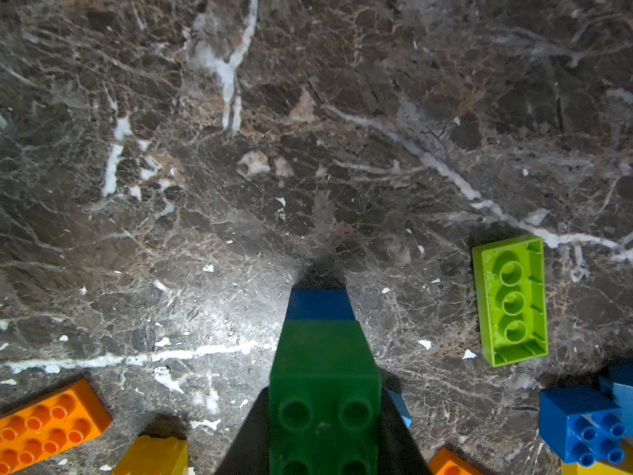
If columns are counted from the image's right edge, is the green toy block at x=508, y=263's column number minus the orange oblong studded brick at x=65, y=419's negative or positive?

negative

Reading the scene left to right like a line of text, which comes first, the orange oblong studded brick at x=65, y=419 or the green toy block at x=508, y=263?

the orange oblong studded brick

